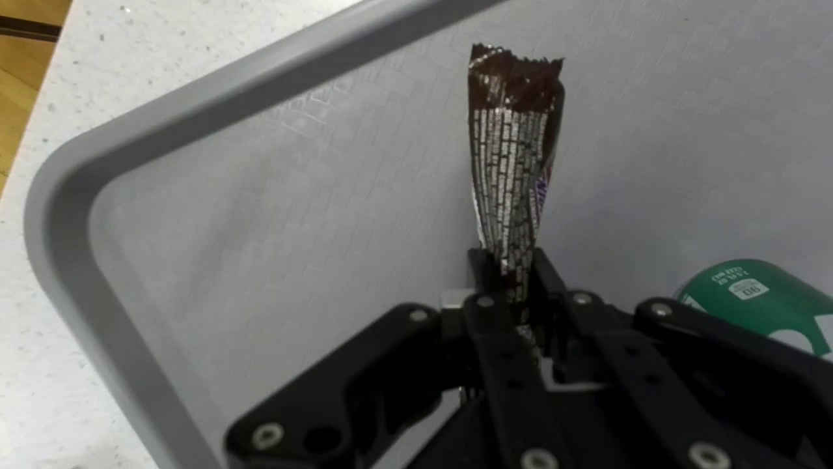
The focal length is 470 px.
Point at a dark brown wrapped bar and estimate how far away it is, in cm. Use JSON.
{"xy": [511, 163], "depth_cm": 13.9}
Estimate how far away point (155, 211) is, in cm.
23.1
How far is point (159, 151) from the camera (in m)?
0.220
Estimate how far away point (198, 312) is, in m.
0.244
